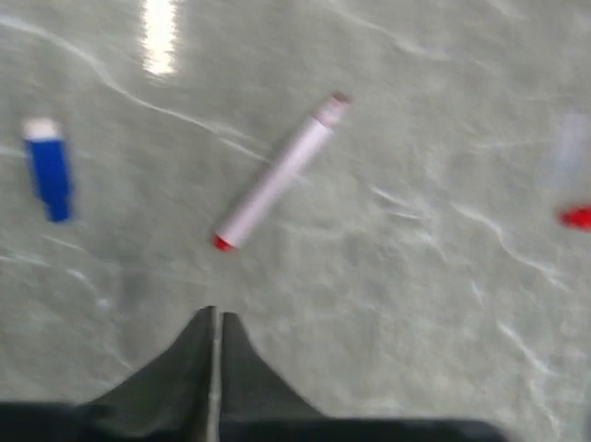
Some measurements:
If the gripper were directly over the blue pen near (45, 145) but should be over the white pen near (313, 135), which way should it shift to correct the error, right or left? right
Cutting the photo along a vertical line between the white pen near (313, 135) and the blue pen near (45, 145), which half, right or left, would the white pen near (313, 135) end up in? right
